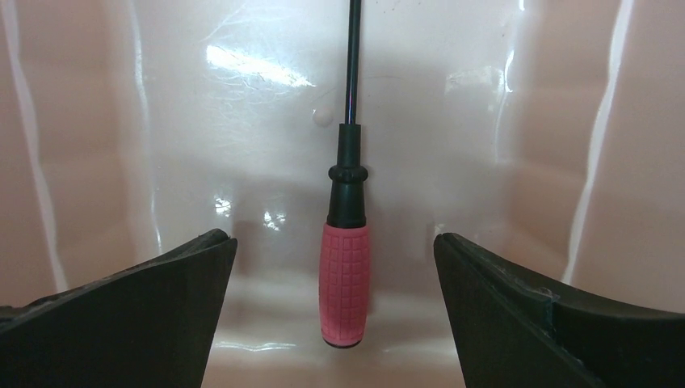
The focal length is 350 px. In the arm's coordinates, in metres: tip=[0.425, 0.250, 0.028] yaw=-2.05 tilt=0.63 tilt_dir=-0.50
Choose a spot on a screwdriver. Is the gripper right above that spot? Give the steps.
Screwdriver: pixel (345, 279)
Spot straight below the gripper: (332, 236)
Offset right in the image ≈ 0.005 m
Offset up in the image ≈ -0.016 m
Image right, in the arm's axes = (cos(yaw), sin(yaw)) = (cos(-2.05), sin(-2.05)) = (-0.461, -0.887)
Image up, in the arm's axes = (-sin(yaw), cos(yaw)) = (0.887, -0.461)
Move = offset right × image right + offset up × image up = 0.005 × (-0.461, -0.887) + (-0.016) × (0.887, -0.461) = (-0.016, 0.003) m
Goal = tip + move = (0.425, 0.250) + (-0.016, 0.003) = (0.409, 0.253) m
Distance to move = √((-0.016)² + 0.003²) = 0.016 m
Lined up (within 0.02 m)? 0.016 < 0.02, so yes
